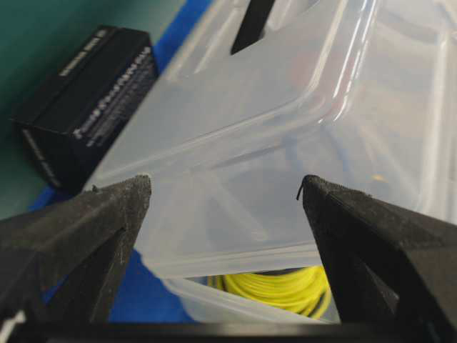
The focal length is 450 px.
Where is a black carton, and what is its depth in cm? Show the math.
Pixel: (86, 107)
Edge pixels: (51, 77), (124, 127)
Size in the image = √((124 − 51)² + (127 − 77)²) = 88 px
Actual size ≈ 7.0 cm
Depth = focal length × actual size ÷ size in the image = 450 × 7.0 ÷ 88 = 35.8 cm
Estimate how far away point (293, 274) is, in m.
0.264
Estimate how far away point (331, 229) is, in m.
0.134
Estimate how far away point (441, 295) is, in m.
0.087
